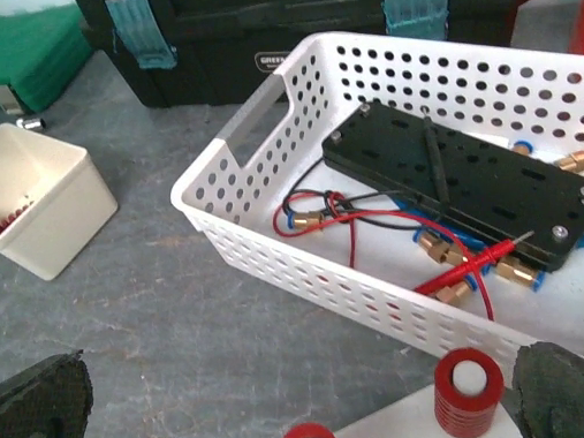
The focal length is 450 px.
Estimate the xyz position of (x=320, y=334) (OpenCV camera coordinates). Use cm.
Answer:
(1.9, 7.9, 30.5)

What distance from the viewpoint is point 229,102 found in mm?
481

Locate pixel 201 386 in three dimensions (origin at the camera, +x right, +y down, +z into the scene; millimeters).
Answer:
(-62, 113, 301)

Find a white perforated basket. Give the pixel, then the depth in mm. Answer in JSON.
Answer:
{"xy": [266, 198], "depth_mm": 379}

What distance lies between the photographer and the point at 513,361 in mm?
213

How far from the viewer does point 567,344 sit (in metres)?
0.262

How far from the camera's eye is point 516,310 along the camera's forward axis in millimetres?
280

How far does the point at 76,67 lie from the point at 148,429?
1.722 feet

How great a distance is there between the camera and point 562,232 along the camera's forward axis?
276 mm

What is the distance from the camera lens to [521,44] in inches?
17.53

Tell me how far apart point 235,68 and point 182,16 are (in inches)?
2.67

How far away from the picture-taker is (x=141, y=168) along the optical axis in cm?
45.9

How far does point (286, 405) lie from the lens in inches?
11.07

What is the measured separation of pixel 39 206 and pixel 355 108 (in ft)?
0.938

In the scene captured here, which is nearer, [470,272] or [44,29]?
[470,272]

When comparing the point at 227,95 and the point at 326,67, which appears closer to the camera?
the point at 326,67

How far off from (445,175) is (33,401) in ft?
0.981

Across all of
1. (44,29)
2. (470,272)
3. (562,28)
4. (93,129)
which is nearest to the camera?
(470,272)
